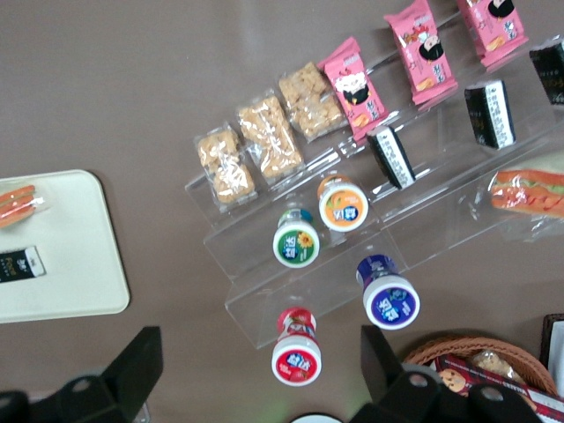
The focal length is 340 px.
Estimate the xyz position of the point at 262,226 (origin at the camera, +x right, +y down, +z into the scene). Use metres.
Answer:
(-0.040, 0.025, 0.574)

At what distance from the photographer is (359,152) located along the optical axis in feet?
1.74

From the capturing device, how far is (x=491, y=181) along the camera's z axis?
394 millimetres

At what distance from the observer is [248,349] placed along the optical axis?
0.64m

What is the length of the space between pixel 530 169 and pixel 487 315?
13.99 inches

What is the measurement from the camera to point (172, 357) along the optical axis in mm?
654

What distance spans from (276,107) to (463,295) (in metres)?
0.45

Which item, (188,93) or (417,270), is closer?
(188,93)

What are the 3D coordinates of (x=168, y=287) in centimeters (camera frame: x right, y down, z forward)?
(-21.3, 13.8, 61.6)

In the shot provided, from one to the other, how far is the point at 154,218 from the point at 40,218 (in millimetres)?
205

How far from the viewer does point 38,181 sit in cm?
57.4

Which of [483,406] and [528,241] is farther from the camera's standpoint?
[528,241]

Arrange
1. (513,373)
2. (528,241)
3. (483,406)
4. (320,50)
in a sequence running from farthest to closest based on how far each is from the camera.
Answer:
(513,373) → (528,241) → (320,50) → (483,406)

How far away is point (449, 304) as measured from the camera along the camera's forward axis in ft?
1.95

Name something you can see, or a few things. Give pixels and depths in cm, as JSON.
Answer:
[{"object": "red canister", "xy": [296, 356], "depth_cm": 37.0}]

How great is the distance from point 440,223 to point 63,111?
641 mm

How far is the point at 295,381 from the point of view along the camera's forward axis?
0.38 metres

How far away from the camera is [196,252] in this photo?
0.59m
